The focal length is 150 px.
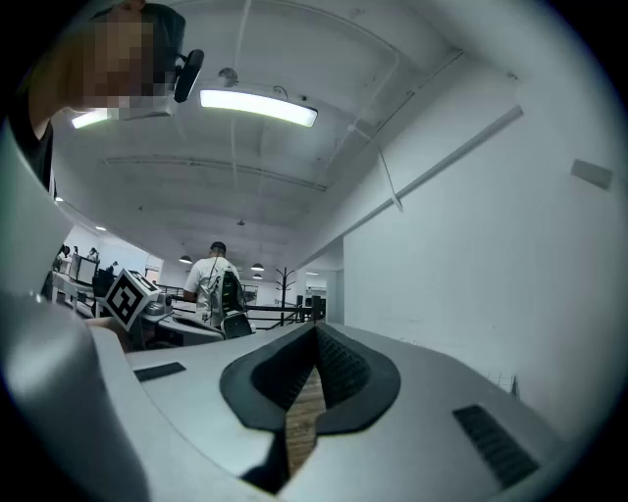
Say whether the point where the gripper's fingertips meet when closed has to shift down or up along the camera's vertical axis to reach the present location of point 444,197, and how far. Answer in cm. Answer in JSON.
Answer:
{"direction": "up", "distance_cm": 43.6}

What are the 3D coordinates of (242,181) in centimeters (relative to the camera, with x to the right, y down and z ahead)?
(-160.9, -149.7, 292.8)

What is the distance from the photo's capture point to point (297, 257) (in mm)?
4711

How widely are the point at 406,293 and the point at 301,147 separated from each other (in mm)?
2511

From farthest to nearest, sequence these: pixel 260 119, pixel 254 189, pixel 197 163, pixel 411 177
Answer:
1. pixel 254 189
2. pixel 197 163
3. pixel 260 119
4. pixel 411 177

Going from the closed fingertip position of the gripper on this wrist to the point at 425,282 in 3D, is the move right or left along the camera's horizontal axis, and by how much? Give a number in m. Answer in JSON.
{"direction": "right", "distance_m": 0.828}

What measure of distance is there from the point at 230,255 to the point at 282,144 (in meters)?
4.690

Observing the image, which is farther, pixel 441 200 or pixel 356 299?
pixel 356 299

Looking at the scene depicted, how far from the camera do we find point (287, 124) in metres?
1.760

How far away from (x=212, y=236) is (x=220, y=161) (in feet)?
12.474

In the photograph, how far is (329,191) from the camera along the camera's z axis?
2978mm

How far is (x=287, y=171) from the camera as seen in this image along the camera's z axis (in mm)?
2654

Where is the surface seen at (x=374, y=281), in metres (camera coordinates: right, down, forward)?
(0.625, 0.347, 1.491)

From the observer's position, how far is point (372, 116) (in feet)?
4.673

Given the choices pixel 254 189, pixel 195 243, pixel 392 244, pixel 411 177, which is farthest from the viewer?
pixel 195 243

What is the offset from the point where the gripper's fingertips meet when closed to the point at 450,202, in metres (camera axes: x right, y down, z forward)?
(0.966, -0.385, 0.700)

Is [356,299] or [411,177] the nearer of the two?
[411,177]

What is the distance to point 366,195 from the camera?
5.667 ft

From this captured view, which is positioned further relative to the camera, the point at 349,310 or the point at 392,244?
the point at 349,310

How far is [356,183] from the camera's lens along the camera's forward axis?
198.4cm

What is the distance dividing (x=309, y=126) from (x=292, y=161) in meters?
1.201

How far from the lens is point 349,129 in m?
1.444

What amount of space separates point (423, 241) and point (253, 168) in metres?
3.000

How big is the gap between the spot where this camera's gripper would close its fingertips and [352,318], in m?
1.868

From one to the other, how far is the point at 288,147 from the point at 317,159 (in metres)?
0.532

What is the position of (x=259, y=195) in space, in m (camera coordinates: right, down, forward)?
(-1.364, -1.312, 3.371)

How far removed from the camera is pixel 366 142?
1851 mm
